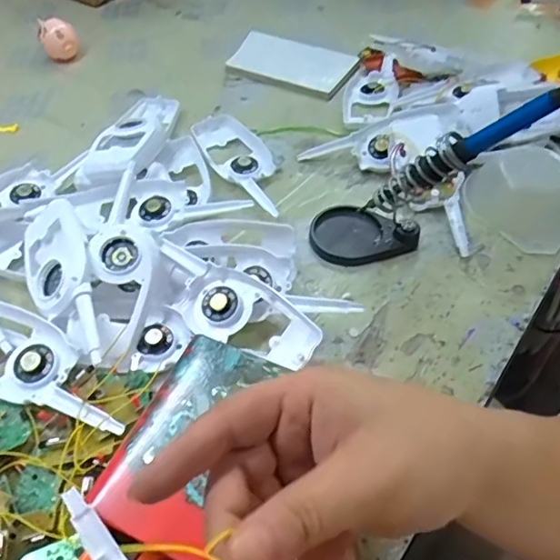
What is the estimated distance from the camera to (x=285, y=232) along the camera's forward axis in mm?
433

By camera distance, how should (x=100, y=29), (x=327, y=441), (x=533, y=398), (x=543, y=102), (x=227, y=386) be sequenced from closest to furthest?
(x=327, y=441)
(x=227, y=386)
(x=543, y=102)
(x=100, y=29)
(x=533, y=398)

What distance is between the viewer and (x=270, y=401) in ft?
0.672

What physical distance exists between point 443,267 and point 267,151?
21.9cm

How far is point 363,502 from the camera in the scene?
183mm

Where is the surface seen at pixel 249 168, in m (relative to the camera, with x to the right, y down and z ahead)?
(-0.031, -0.113, 0.548)

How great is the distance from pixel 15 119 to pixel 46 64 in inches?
4.90

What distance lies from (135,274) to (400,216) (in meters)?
0.252

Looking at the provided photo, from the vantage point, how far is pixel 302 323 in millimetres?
382

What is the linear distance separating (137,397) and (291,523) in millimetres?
212

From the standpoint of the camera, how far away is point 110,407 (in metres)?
0.356

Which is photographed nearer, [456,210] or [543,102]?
[543,102]

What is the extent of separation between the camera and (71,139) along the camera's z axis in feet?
1.981

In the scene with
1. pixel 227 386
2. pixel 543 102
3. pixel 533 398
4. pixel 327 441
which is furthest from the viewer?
pixel 533 398

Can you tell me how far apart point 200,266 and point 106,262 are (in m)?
0.071

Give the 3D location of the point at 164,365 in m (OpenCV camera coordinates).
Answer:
(-0.084, 0.061, 0.390)

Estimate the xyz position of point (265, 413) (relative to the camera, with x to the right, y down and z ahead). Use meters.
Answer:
(-0.006, 0.050, 0.203)

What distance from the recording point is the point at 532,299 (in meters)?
0.436

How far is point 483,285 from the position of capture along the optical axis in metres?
0.452

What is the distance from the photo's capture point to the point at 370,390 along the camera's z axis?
0.693 ft

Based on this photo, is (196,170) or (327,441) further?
(196,170)

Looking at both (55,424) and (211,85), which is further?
(211,85)

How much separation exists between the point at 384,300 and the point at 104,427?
23.2 cm
